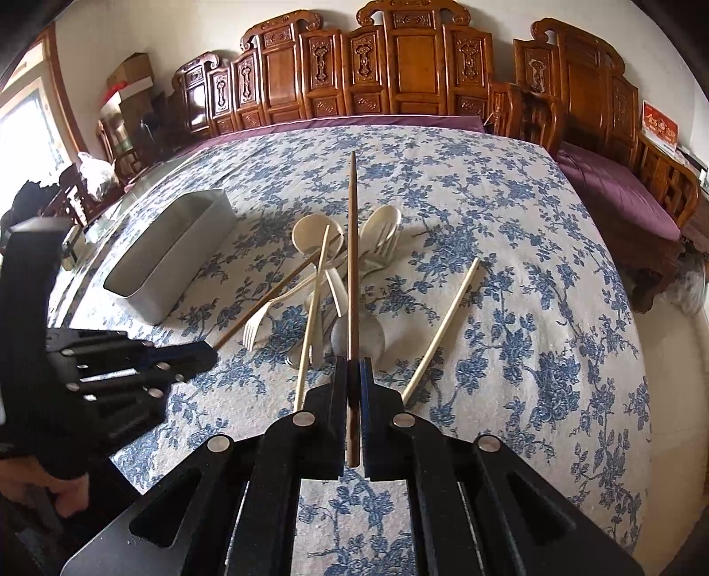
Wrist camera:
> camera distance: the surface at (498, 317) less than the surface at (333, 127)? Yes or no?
Yes.
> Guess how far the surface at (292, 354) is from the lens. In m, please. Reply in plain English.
Somewhere near 0.221 m.
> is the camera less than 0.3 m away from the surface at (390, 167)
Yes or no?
No.
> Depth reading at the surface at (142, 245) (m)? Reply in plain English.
I'd estimate 0.315 m.
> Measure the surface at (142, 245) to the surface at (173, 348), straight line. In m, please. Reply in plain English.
0.275 m
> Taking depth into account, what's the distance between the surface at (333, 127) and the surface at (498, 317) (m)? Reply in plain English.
The distance is about 0.643 m.
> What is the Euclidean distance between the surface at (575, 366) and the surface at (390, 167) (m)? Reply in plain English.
Best guess: 0.392 m.
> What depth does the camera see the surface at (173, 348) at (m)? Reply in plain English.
That's 0.156 m.
